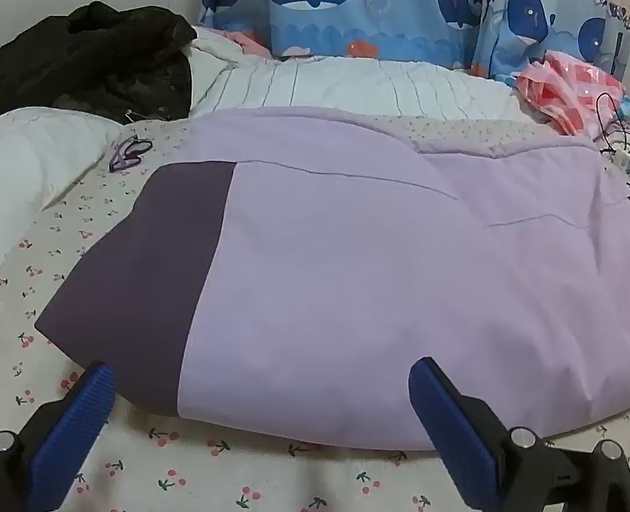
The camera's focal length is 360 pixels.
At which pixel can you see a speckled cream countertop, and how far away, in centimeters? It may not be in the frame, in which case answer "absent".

absent

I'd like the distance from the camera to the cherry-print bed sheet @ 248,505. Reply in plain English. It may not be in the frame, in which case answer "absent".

Maybe 15.0 centimetres.

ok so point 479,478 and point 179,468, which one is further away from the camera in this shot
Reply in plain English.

Point 179,468 is the farther one.

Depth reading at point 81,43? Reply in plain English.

I'd say 47.9 centimetres.

